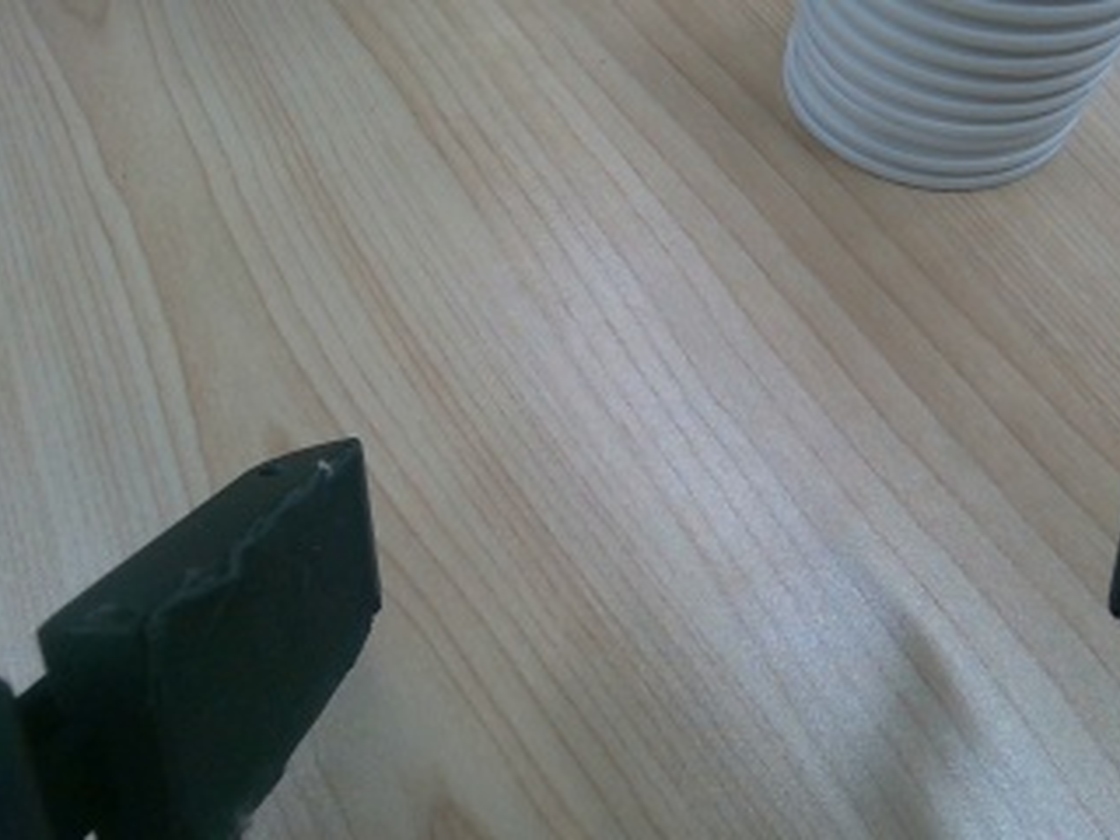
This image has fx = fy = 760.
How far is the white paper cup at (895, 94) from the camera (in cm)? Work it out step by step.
Physical span ~ 6.5 cm
Edge pixels: (789, 94), (1090, 94)
Apparent span = 1090 - 789 = 301 px
Depth = focal length * physical span / apparent span = 760 * 6.5 / 301 = 16.4 cm
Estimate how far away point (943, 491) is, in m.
0.141
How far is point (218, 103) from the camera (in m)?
0.183
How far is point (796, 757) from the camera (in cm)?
12.0
